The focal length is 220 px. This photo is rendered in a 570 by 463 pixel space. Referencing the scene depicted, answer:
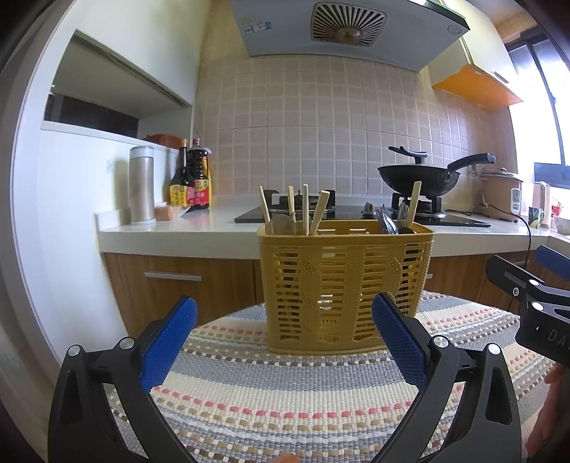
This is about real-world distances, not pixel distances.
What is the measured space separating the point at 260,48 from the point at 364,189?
830 mm

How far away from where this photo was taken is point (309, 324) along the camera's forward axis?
0.22 m

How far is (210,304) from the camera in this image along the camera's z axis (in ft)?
1.36

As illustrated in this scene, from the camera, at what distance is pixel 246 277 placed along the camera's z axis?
0.39m

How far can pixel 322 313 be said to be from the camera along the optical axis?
214mm

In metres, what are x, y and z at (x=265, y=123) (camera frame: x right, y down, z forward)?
(-0.083, -0.500, 0.876)

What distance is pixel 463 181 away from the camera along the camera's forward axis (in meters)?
0.87

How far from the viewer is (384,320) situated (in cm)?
9.1

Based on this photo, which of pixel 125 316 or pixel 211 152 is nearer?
pixel 125 316

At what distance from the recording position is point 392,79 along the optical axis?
2.583ft

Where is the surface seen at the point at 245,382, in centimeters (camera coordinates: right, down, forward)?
(-4.1, 15.2, 18.8)

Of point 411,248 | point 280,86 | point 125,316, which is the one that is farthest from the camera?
point 280,86

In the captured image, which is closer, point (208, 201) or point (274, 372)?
point (274, 372)

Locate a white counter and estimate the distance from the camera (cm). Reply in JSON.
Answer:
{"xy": [171, 232], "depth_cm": 37.6}

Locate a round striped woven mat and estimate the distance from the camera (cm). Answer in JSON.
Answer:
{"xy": [285, 392], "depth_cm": 17.6}

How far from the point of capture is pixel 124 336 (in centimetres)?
44.9

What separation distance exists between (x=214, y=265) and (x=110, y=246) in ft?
0.91

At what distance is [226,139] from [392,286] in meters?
0.93

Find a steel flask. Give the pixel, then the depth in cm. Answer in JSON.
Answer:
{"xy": [141, 185], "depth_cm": 45.0}

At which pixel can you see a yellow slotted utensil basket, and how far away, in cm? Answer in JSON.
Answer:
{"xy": [342, 281], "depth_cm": 20.2}

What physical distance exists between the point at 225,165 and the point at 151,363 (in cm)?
96.1
